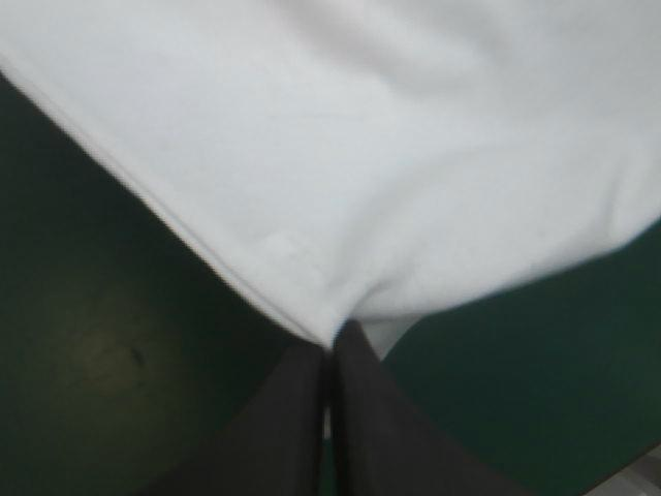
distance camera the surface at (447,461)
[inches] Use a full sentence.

The range from the camera to the surface at (447,461) is 2.6 in.

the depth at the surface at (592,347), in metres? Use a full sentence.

In camera coordinates, the surface at (592,347) has a depth of 0.236 m.

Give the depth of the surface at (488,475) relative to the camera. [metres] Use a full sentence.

Seen from the camera, the surface at (488,475) lies at a depth of 0.062 m.

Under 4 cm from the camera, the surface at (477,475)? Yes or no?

no

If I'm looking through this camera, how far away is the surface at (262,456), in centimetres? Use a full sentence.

The distance between the lens and the surface at (262,456) is 6.7 cm.

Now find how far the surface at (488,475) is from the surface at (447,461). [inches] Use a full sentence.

Going straight from the surface at (447,461) to the surface at (488,475) covers 0.2 in.

